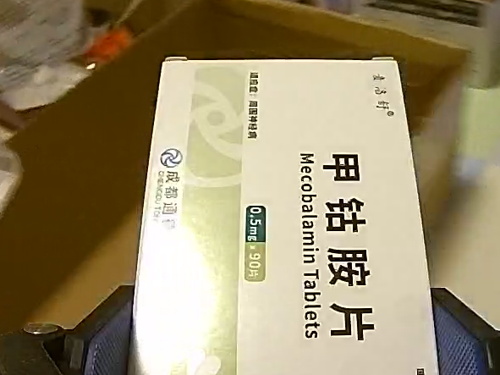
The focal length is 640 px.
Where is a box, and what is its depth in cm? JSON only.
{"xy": [282, 347], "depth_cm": 12.2}
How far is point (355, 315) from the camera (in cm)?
12.6
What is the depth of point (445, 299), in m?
0.13
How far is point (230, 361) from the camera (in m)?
0.12
